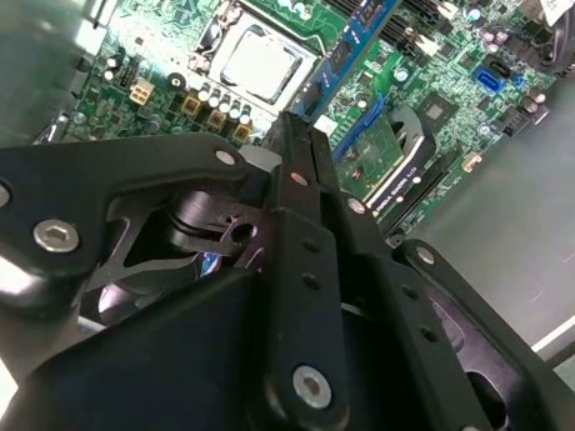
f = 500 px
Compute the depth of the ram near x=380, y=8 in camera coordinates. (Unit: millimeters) 163
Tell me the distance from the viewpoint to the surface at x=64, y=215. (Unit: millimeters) 76
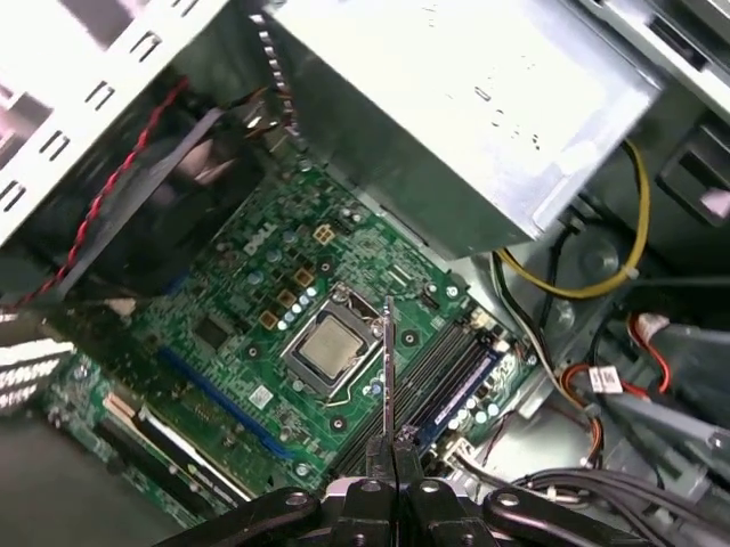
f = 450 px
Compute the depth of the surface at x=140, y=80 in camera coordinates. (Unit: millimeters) 150
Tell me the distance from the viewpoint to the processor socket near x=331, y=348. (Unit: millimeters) 300
